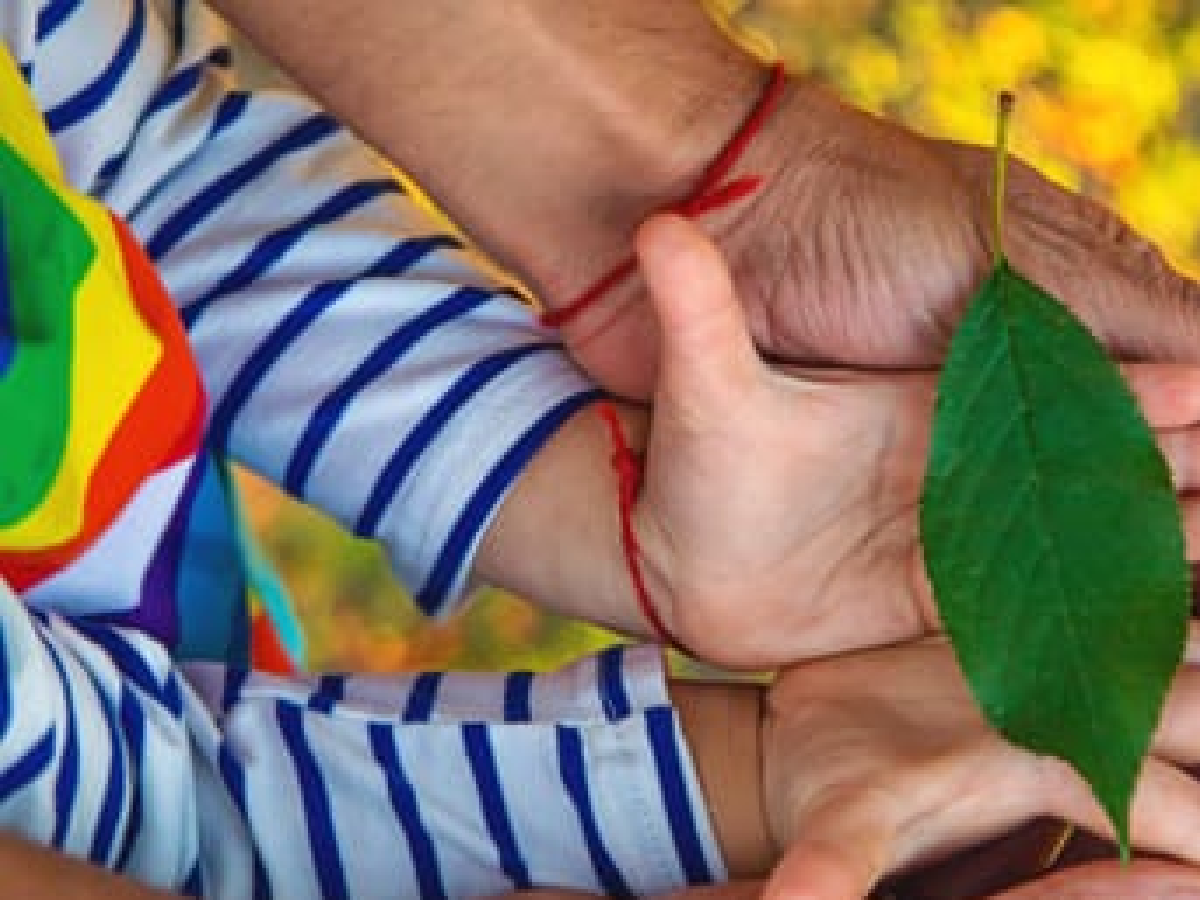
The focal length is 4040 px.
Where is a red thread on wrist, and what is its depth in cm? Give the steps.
Position in the image: (694, 201)
Endpoints: (561, 327), (785, 71)
Apparent span = √((785 − 561)² + (327 − 71)²) = 340 px
Physical span ≈ 6.4 cm
Depth = focal length × physical span / apparent span = 4040 × 6.4 / 340 = 76.0 cm
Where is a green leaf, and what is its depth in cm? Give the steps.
Position in the image: (1054, 541)
Endpoints: (998, 260), (1124, 849)
Apparent span = √((1124 − 998)² + (849 − 260)²) = 602 px
Physical span ≈ 10.2 cm
Depth = focal length × physical span / apparent span = 4040 × 10.2 / 602 = 68.5 cm
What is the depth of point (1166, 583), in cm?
68.3
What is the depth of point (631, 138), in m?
0.753
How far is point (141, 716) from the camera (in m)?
0.695
